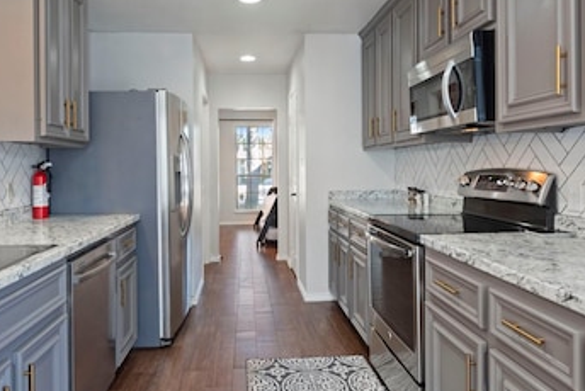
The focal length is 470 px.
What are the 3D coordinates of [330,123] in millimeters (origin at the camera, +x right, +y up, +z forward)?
(347, 683, 4274)

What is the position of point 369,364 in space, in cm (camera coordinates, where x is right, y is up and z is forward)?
(47, -104, 303)

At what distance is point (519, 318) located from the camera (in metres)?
1.38

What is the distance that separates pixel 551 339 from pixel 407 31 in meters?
2.34

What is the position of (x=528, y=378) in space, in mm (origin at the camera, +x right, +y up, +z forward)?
(645, -495, 1364)

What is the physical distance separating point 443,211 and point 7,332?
2.60m

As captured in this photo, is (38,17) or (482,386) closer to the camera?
(482,386)

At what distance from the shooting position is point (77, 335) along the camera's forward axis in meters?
2.10

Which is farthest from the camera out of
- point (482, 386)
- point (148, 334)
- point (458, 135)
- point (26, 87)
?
point (148, 334)

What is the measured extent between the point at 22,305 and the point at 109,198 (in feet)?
5.38

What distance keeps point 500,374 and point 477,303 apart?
22 centimetres

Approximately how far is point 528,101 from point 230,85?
507cm

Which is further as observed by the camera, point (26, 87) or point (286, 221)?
point (286, 221)

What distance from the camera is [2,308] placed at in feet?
4.78

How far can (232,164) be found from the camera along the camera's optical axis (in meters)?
9.71

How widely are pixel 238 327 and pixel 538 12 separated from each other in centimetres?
298

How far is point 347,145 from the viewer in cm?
431

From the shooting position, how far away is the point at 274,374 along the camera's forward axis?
290cm

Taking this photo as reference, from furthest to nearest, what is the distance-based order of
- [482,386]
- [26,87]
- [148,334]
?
1. [148,334]
2. [26,87]
3. [482,386]

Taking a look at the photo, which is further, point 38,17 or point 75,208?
point 75,208

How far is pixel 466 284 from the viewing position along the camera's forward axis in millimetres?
1677

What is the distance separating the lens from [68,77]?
105 inches

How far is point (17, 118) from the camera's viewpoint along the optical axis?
2.23m
